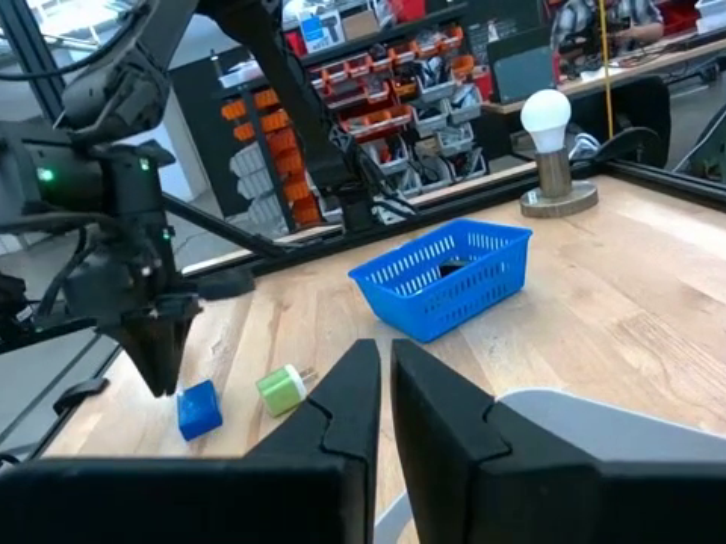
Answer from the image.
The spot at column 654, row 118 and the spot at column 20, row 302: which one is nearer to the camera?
the spot at column 20, row 302
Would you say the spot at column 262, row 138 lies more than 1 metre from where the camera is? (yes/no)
yes
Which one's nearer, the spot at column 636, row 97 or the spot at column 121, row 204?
the spot at column 121, row 204
